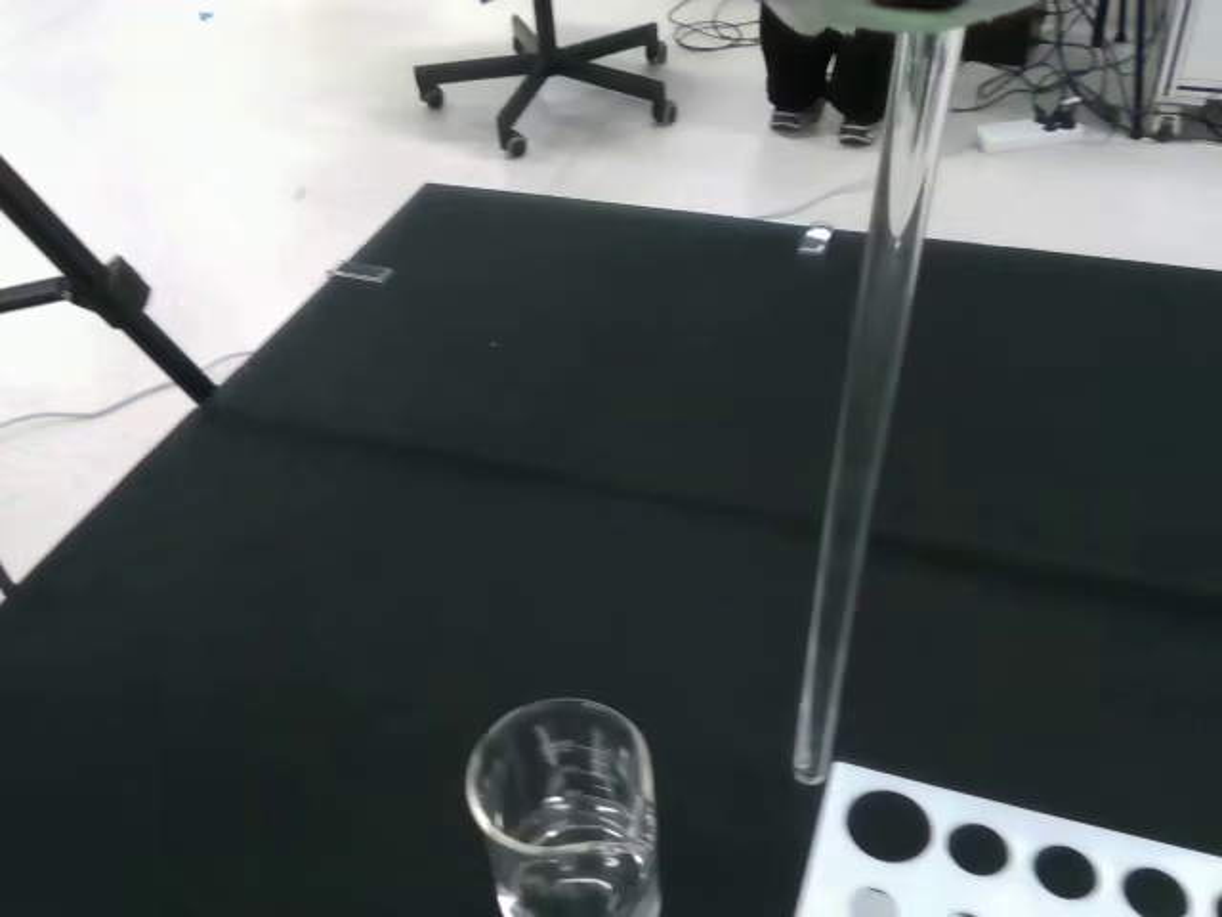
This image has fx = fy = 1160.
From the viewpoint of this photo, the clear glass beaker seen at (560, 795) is 47.7 centimetres away.
